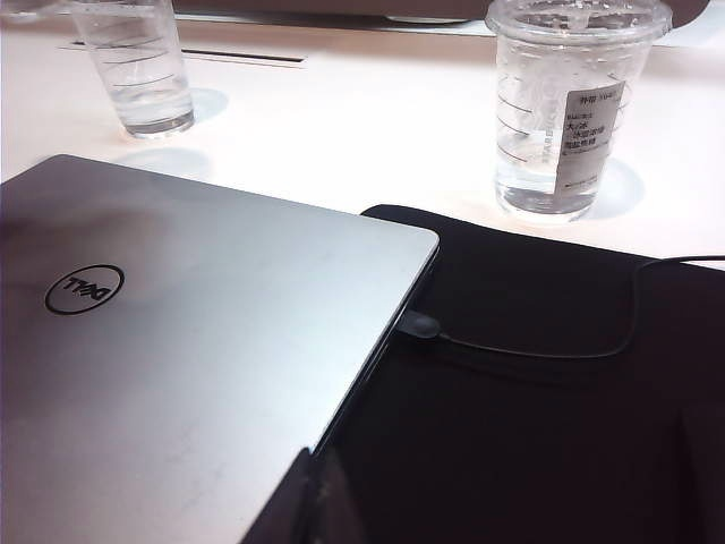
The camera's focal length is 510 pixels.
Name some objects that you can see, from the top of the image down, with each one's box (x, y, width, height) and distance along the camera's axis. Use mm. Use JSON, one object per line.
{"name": "clear plastic cup", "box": [486, 0, 186, 223], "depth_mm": 268}
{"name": "clear plastic cup", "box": [69, 0, 125, 138], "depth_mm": 425}
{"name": "silver Dell laptop", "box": [0, 155, 437, 389], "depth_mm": 238}
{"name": "black desk mat", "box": [333, 206, 392, 338], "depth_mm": 211}
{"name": "black USB cable", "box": [396, 255, 329, 119], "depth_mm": 248}

